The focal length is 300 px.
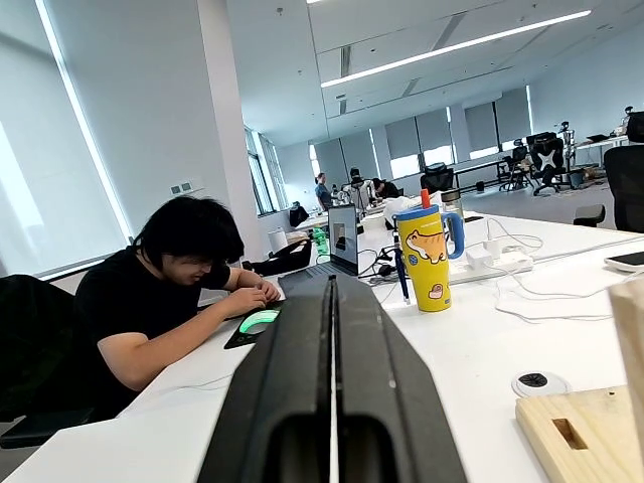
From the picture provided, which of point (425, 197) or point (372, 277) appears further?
point (372, 277)

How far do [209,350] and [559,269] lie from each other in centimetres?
79.9

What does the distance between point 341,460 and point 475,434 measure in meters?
0.34

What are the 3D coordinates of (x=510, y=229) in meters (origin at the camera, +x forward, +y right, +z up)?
(1.073, 0.639, 0.117)

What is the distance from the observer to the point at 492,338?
1.546ft

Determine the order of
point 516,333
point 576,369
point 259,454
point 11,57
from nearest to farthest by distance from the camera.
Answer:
1. point 259,454
2. point 576,369
3. point 516,333
4. point 11,57

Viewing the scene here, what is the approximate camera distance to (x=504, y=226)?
113.1 centimetres

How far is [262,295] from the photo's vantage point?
2.825ft

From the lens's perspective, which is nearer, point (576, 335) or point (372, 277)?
point (576, 335)

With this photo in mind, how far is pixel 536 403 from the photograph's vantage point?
31.3cm

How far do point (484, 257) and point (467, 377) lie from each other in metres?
0.38

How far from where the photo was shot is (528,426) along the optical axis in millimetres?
294

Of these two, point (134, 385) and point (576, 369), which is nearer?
point (576, 369)

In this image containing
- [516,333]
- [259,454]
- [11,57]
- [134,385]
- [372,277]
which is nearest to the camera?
[259,454]

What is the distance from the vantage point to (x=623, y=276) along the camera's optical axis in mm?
550

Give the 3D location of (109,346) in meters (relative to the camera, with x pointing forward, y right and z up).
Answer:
(0.669, -0.481, -0.183)

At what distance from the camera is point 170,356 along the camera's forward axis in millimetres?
690

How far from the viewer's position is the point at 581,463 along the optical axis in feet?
0.78

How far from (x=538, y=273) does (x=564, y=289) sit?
100mm

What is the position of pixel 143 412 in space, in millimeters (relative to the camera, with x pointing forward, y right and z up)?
(521, -317, -254)

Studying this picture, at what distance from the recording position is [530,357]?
40.7 centimetres

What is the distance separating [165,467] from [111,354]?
1.290ft

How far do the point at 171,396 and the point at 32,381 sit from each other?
0.64 meters
